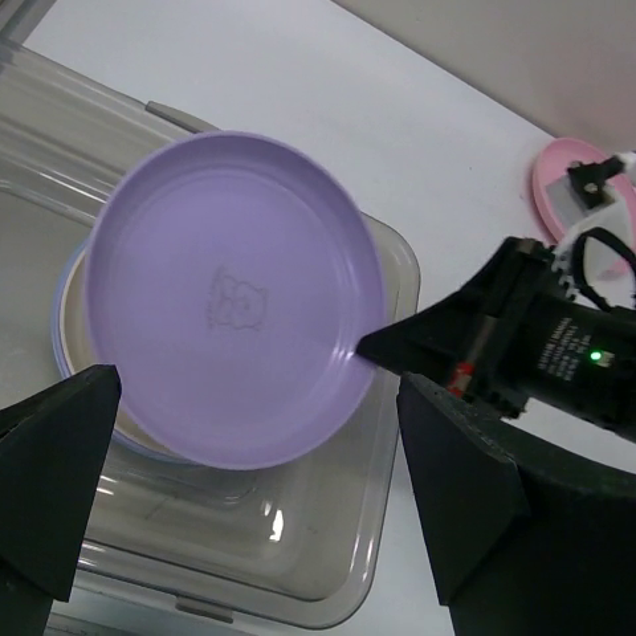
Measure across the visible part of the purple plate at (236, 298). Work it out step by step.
True span ~ 19.4 cm
Edge pixels: (161, 150), (311, 450)
Span in the image = sqrt((311 - 161)**2 + (450 - 150)**2) = 335 px
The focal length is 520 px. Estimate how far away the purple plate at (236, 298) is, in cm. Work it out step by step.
Depth = focal length * true span / span in the image = 520 * 19.4 / 335 = 30.1 cm
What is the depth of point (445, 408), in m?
0.109
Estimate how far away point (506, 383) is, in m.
0.283
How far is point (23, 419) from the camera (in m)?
0.100
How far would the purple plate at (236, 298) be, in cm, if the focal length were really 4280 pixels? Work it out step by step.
Depth = focal length * true span / span in the image = 4280 * 19.4 / 335 = 247.9 cm
